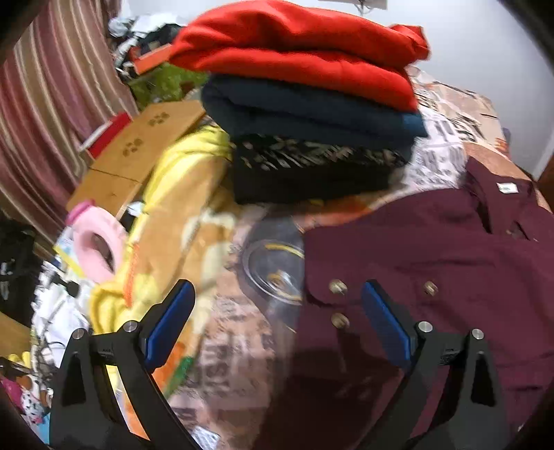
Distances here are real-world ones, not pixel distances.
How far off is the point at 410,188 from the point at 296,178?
0.16 meters

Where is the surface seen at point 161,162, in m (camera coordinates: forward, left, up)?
(0.302, 0.190, 0.101)

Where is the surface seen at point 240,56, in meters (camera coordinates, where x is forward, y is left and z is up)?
(0.118, 0.027, 0.122)

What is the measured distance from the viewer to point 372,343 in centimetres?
14.8

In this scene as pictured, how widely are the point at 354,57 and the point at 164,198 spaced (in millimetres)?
283

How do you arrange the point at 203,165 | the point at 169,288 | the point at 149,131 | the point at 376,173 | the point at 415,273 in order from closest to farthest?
the point at 415,273 → the point at 169,288 → the point at 376,173 → the point at 203,165 → the point at 149,131

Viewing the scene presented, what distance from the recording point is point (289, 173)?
26.2cm

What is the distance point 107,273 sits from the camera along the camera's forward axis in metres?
0.35

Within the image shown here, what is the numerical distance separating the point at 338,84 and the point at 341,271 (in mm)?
169

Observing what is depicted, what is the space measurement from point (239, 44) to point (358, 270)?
0.22 metres

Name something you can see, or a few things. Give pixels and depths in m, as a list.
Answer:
- shirt [450, 262]: 0.151 m
- cardboard box [138, 155]: 0.458 m

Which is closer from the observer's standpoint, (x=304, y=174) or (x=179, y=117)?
(x=304, y=174)

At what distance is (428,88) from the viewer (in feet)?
1.44

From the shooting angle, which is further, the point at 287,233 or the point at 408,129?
the point at 287,233

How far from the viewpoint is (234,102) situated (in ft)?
0.52

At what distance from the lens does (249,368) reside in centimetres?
18.7

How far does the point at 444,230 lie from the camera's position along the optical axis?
6.87 inches

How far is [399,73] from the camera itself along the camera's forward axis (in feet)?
0.44
